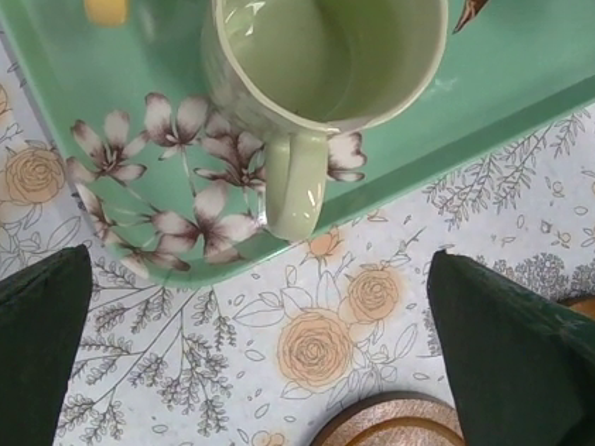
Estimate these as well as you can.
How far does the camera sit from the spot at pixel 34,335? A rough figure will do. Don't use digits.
Eleven centimetres.
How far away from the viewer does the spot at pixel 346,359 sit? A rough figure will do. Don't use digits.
Thirty-two centimetres.
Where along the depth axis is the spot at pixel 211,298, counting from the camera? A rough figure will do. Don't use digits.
Thirty centimetres.
